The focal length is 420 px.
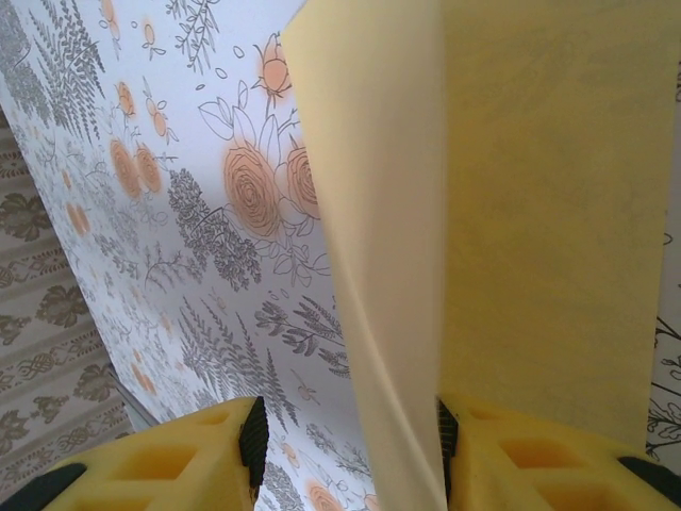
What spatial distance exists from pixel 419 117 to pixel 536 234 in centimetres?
4.1

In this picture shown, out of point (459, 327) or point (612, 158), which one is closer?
point (612, 158)

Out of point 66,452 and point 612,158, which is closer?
point 612,158

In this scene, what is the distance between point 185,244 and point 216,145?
87mm

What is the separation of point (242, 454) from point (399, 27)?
0.100m

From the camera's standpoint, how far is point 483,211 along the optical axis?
0.341 feet

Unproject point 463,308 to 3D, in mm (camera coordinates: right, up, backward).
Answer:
(34, -15, -119)

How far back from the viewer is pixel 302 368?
202 millimetres

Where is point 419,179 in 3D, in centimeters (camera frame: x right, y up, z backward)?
(2.1, 2.1, -11.4)

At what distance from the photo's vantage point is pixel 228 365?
274 mm

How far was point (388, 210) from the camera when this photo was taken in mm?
125

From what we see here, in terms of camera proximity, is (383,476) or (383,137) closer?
(383,137)

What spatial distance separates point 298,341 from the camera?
0.195 metres

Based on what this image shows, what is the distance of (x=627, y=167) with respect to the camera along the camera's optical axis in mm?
79

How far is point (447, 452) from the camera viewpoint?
0.081 meters

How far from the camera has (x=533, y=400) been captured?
11.4cm

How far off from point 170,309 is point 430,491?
230mm
